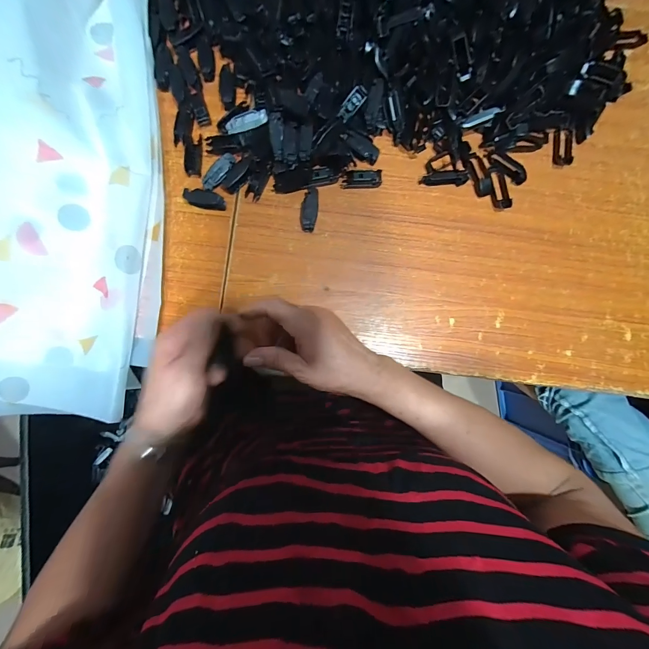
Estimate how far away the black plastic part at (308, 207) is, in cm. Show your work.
Opposite edges: (311, 187), (307, 232)
Actual size ≈ 5.5 cm
Size in the image = sqrt((311 - 307)^2 + (232 - 187)^2) = 45 px
Focal length ≈ 300 px
Depth = focal length * actual size / size in the image = 300 * 5.5 / 45 = 36.7 cm
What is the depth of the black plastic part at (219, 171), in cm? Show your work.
Opposite edges: (230, 153), (205, 189)
Actual size ≈ 5.3 cm
Size in the image = sqrt((230 - 205)^2 + (189 - 153)^2) = 44 px
Depth = focal length * actual size / size in the image = 300 * 5.3 / 44 = 36.1 cm
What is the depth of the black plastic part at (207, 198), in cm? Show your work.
Opposite edges: (182, 196), (226, 202)
Actual size ≈ 5.3 cm
Size in the image = sqrt((226 - 182)^2 + (202 - 196)^2) = 44 px
Depth = focal length * actual size / size in the image = 300 * 5.3 / 44 = 36.1 cm
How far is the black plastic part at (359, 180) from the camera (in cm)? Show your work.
Opposite edges: (342, 179), (382, 179)
Actual size ≈ 4.9 cm
Size in the image = 382 - 342 = 40 px
Depth = focal length * actual size / size in the image = 300 * 4.9 / 40 = 36.8 cm
